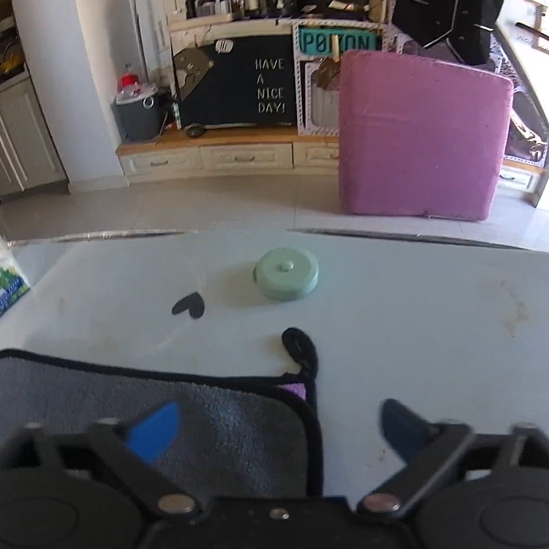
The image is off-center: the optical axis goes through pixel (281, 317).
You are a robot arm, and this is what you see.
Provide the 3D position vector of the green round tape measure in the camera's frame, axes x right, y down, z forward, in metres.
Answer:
0.004, -0.028, 0.269
